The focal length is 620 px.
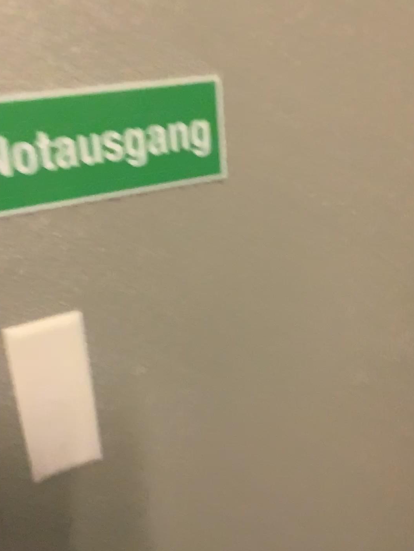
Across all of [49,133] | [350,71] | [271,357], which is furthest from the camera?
[271,357]

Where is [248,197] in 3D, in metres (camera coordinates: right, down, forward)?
(0.05, -0.10, 0.79)

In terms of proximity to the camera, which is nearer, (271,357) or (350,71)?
(350,71)

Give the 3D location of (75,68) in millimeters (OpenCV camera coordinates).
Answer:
(-137, -216, 644)

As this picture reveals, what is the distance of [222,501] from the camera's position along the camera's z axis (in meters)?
0.92

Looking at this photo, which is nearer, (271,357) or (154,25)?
(154,25)

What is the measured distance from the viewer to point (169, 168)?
0.73 m

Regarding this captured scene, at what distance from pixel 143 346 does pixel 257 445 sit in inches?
10.2

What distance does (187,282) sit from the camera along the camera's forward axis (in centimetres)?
78

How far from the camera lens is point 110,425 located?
0.79 meters

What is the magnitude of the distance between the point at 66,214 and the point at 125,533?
45 cm

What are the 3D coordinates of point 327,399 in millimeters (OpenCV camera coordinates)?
(183, 188, 942)

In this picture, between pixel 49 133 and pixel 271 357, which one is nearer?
pixel 49 133

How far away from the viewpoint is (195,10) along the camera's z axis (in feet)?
2.26

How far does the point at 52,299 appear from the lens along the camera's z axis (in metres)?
0.71

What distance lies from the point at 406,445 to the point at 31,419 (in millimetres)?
625

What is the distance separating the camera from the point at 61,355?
729 mm

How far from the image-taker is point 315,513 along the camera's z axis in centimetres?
100

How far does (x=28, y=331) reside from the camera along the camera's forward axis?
70 centimetres

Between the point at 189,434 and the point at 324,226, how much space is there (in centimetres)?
34

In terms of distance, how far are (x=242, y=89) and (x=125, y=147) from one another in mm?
162

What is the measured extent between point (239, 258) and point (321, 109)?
0.22 m

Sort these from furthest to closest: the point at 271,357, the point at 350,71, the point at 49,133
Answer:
1. the point at 271,357
2. the point at 350,71
3. the point at 49,133
